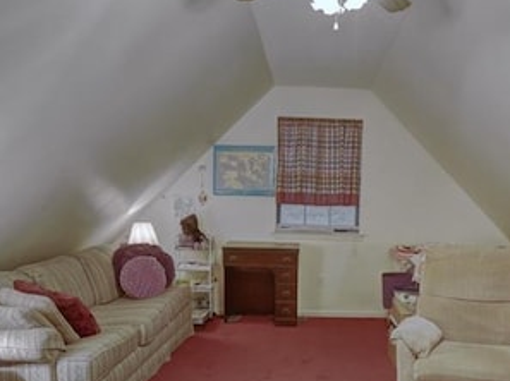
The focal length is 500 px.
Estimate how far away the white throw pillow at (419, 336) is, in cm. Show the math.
Endpoints: (399, 322), (434, 348)
True size ≈ 25.0 cm
Size in pixels = √((434 − 399)² + (348 − 322)²) = 44 px
Depth = focal length × true size / size in pixels = 500 × 25.0 / 44 = 284.1 cm
